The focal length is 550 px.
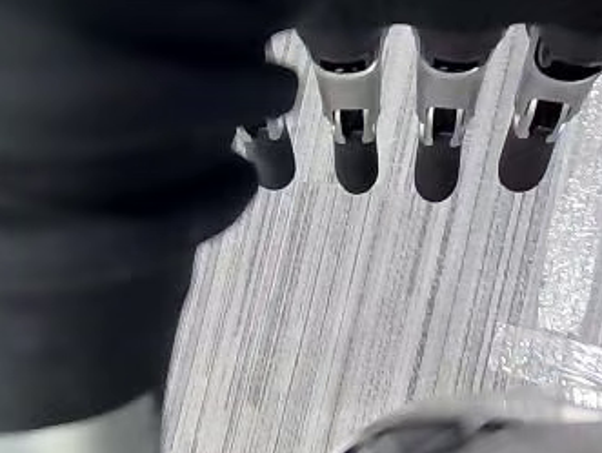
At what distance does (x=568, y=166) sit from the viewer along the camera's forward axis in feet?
1.87

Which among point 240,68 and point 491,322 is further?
point 491,322

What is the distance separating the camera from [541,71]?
0.13 meters

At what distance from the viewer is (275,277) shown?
2.507 feet

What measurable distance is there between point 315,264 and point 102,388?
2.190 feet

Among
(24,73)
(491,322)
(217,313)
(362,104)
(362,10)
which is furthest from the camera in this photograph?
(217,313)

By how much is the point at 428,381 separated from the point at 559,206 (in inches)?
9.43

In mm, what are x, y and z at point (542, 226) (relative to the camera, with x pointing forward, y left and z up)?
(572, -260, 0)

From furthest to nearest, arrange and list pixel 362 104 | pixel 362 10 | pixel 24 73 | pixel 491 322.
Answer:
pixel 491 322
pixel 362 104
pixel 362 10
pixel 24 73

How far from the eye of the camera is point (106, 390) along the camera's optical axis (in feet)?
0.21

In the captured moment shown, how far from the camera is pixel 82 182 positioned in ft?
0.19

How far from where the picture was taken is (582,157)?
22.21 inches

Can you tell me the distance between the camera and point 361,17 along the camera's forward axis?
0.289 feet

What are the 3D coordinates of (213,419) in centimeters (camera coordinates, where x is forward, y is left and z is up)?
(78.1, 12.3, -27.6)

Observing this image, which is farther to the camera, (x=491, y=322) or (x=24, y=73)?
(x=491, y=322)

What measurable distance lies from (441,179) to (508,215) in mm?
444

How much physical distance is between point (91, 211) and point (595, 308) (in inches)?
22.50

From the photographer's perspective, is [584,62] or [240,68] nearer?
[240,68]

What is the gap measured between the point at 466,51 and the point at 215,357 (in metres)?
0.74

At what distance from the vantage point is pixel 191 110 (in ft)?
0.20

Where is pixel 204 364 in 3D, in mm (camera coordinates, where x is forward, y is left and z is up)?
(811, 140, -204)

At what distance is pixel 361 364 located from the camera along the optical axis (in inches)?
26.01

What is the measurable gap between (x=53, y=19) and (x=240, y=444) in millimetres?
765
